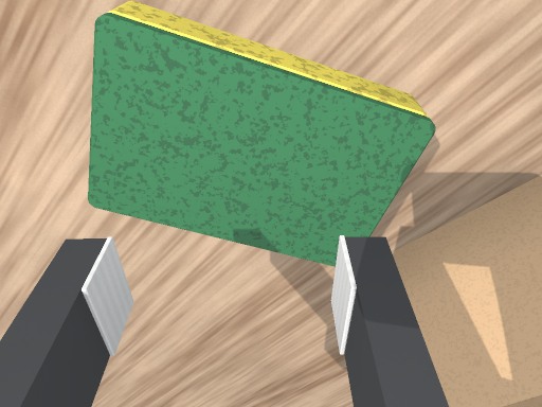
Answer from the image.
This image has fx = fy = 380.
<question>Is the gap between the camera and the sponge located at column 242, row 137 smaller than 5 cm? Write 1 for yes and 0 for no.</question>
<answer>0</answer>
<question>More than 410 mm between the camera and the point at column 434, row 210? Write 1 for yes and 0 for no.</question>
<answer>0</answer>
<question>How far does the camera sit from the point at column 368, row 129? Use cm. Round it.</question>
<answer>The point at column 368, row 129 sits about 13 cm away.</answer>
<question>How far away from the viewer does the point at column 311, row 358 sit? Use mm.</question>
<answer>Depth: 260 mm.</answer>
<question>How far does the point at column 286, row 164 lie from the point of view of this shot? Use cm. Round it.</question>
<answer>Roughly 14 cm from the viewpoint.</answer>
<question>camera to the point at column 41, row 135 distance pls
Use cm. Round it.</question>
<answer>I'd say 16 cm.</answer>
